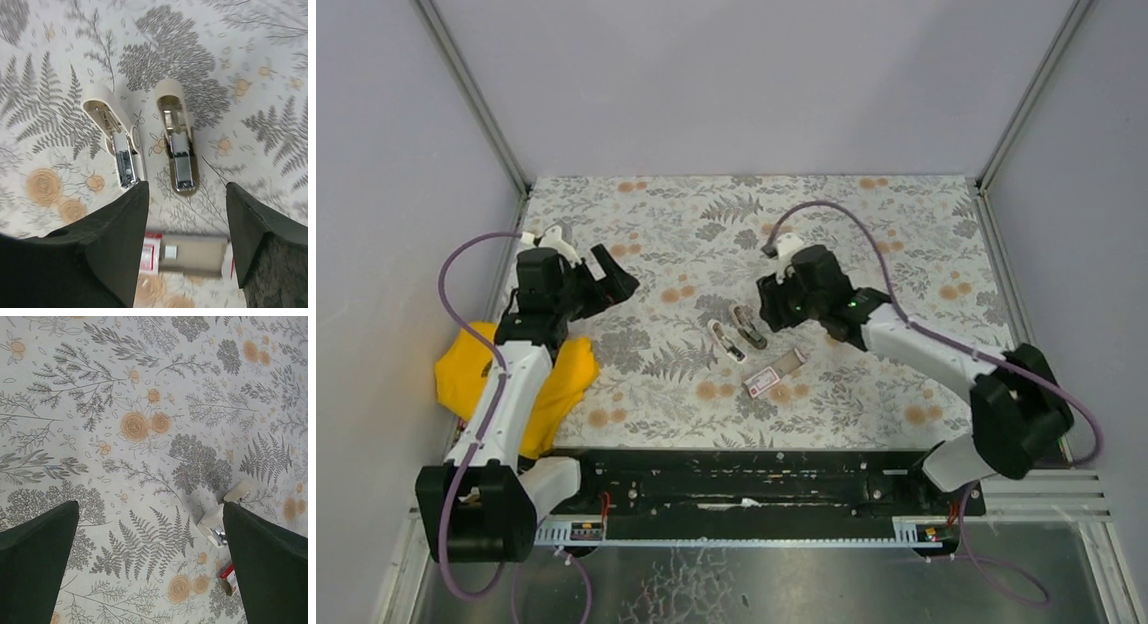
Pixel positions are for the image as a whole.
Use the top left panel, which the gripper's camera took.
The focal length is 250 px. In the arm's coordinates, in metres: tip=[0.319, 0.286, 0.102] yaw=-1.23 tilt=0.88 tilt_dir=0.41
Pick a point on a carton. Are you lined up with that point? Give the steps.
Carton: pixel (192, 256)
Spot straight below the gripper: (195, 177)
Offset right in the image ≈ -0.004 m
Offset up in the image ≈ -0.079 m
Image right, in the arm's axes = (cos(yaw), sin(yaw)) = (cos(-1.23), sin(-1.23)) = (0.334, -0.942)
Image up, in the arm's axes = (-sin(yaw), cos(yaw)) = (0.942, 0.334)
Move = offset right × image right + offset up × image up = -0.004 × (0.334, -0.942) + (-0.079) × (0.942, 0.334) = (-0.076, -0.023) m
Target = tip + move = (0.319, 0.286) + (-0.076, -0.023) = (0.243, 0.263) m
Distance to move = √((-0.076)² + (-0.023)²) = 0.079 m
Lined up (within 0.02 m)? 0.079 ≥ 0.02, so no
